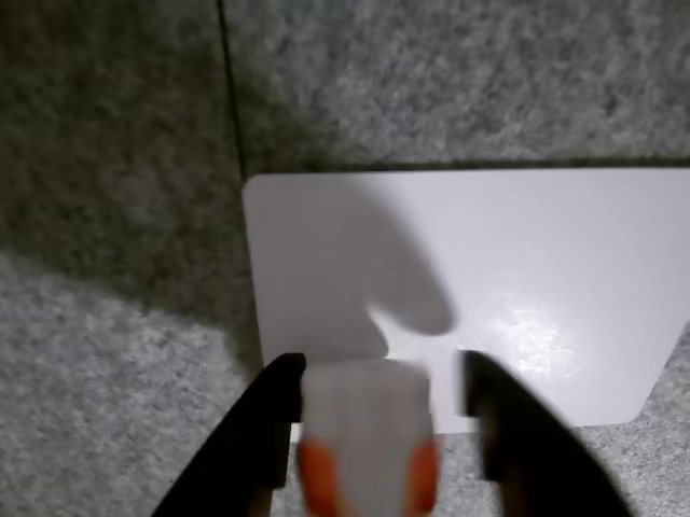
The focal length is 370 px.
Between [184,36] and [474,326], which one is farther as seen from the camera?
[474,326]

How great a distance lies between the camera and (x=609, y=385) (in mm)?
164

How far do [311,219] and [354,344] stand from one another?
57mm

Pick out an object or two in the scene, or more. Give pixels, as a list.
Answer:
- shrimp sushi [366,452]

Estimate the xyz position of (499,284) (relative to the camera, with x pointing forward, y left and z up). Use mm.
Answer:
(138, -58, -8)

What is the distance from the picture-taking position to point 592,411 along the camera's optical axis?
0.565ft

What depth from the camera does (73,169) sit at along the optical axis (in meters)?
0.12

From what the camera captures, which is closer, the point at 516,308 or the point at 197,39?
the point at 197,39

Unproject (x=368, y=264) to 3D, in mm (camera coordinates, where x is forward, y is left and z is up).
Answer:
(133, -9, 0)

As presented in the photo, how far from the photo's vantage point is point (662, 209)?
0.406 ft

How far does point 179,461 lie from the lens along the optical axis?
18.1 centimetres

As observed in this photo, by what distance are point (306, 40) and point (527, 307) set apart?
0.392ft

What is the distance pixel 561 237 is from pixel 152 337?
0.510 ft

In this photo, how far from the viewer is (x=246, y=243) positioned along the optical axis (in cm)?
12.9

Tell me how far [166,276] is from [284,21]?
0.299 ft

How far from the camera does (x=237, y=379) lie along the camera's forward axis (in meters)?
0.16

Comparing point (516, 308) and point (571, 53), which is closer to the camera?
point (571, 53)

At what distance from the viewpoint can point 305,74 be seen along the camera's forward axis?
0.11 metres
